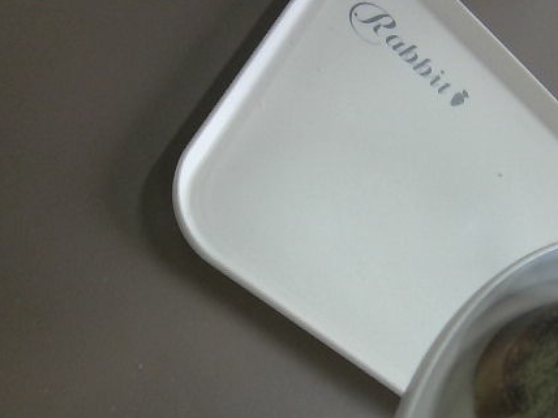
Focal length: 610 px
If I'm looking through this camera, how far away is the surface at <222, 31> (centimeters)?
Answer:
It's roughly 30.0cm from the lens.
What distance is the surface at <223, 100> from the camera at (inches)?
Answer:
That's 10.9in.
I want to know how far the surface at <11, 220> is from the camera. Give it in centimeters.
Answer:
Somewhere near 23.7cm.
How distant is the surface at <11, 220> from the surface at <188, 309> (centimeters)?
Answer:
Somewhere around 7.6cm.
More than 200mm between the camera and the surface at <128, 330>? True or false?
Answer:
true
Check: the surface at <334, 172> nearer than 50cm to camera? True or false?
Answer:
true
